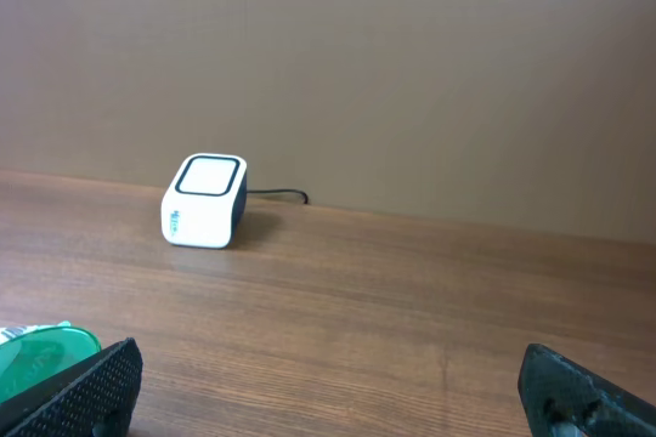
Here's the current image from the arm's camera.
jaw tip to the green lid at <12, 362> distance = 21.4 centimetres
